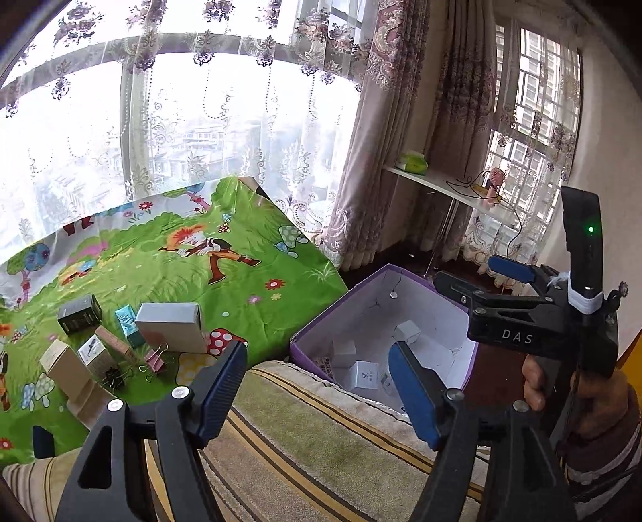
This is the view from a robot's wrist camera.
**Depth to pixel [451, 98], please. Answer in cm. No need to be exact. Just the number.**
110

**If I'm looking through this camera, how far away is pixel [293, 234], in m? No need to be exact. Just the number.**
0.51

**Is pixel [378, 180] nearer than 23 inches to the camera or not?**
no

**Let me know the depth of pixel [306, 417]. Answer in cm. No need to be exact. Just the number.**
18

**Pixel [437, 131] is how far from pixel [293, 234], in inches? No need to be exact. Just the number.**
57

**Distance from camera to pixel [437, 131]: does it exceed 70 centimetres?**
yes

